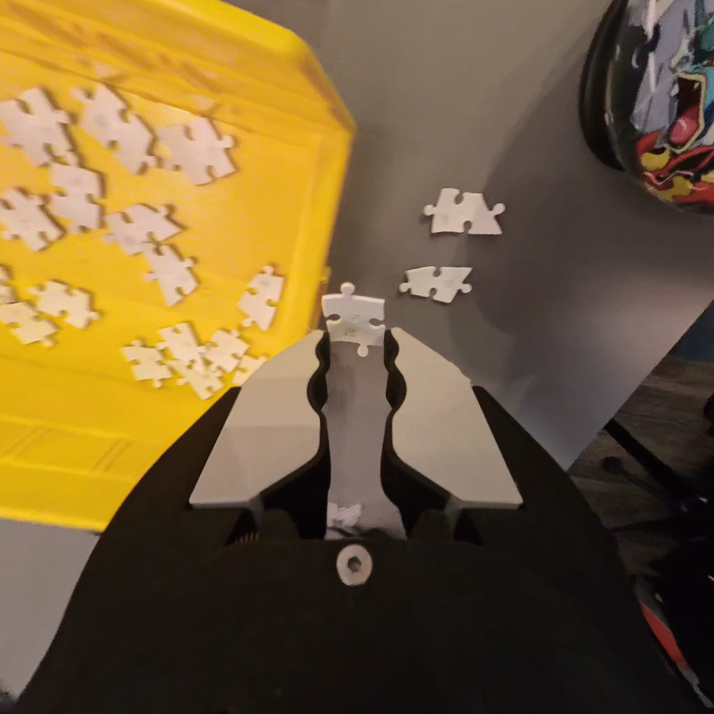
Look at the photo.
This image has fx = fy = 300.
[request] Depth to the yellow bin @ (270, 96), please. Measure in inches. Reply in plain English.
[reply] The image puts the yellow bin @ (270, 96) at a depth of 3.9 in.
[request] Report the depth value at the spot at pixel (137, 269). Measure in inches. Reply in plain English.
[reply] The distance between the lens and the spot at pixel (137, 269) is 7.5 in.
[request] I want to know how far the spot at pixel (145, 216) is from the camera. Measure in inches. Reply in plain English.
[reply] The distance between the lens and the spot at pixel (145, 216) is 6.8 in.
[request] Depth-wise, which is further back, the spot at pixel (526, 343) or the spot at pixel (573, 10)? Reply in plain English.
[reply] In terms of distance to the camera, between the spot at pixel (526, 343) and the spot at pixel (573, 10) the larger belongs to the spot at pixel (526, 343).
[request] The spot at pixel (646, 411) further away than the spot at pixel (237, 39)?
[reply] Yes
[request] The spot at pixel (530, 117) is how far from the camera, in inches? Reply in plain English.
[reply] The camera's distance to the spot at pixel (530, 117) comes out to 6.2 in.
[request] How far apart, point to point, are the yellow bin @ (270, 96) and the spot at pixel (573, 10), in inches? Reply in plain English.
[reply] Straight-line distance, the yellow bin @ (270, 96) to the spot at pixel (573, 10): 6.0 in.
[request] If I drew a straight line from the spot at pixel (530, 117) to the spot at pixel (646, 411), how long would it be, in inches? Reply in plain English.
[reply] Taking depth into account, the spot at pixel (530, 117) and the spot at pixel (646, 411) are 55.9 in apart.
